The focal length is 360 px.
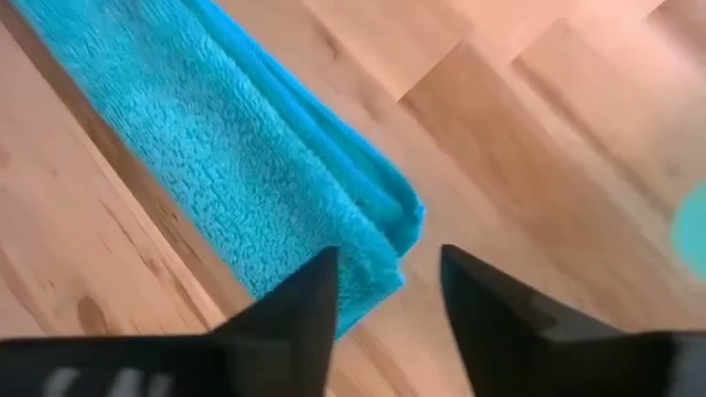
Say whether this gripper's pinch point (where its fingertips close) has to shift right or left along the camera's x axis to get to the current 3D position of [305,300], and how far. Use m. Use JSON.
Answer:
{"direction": "left", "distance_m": 0.021}

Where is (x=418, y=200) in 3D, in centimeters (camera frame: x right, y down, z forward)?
(2.6, 0.0, 15.6)

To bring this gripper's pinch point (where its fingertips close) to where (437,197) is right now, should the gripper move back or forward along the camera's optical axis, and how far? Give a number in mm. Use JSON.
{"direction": "forward", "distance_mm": 46}

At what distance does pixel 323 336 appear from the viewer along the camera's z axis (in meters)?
0.081

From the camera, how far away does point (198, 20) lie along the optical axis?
0.571ft

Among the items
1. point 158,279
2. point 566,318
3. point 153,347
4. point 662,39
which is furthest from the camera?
point 158,279

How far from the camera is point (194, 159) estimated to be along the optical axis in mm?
173

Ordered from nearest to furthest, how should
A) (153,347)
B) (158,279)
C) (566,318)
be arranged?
(153,347) < (566,318) < (158,279)

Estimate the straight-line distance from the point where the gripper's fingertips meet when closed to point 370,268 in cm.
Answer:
4.8

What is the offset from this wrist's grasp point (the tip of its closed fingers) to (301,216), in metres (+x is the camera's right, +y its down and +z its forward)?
(-0.036, -0.011, 0.052)

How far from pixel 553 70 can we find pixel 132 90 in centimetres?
19.7

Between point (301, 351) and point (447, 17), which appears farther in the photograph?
point (447, 17)

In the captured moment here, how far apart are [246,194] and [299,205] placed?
2.7 cm

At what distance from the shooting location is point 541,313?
6.4 centimetres

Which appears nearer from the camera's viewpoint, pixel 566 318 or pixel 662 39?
pixel 566 318

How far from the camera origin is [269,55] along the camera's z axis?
0.168 meters

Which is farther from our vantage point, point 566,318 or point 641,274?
point 641,274

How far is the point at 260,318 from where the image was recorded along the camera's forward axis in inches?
2.49

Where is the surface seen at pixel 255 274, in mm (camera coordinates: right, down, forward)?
(-49, 35, 168)

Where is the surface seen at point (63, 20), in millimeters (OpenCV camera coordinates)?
(-158, -96, 189)

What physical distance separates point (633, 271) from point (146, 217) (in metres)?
0.225

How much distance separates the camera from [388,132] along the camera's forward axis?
0.159 metres

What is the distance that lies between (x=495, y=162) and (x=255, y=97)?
11.2 centimetres

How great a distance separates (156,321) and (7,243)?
4.09 inches

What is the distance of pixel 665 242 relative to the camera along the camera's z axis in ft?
0.458

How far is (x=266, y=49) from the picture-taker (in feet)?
0.556
